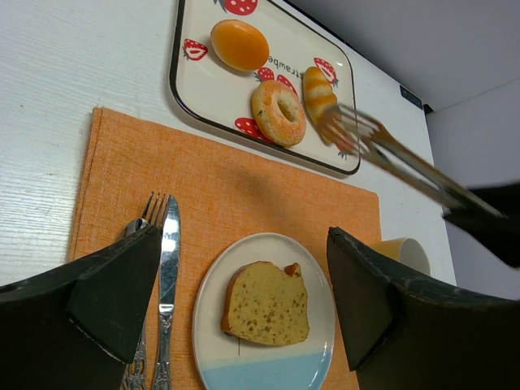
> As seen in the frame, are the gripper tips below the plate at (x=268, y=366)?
no
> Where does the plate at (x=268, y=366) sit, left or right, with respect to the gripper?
right
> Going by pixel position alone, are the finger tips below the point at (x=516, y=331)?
no
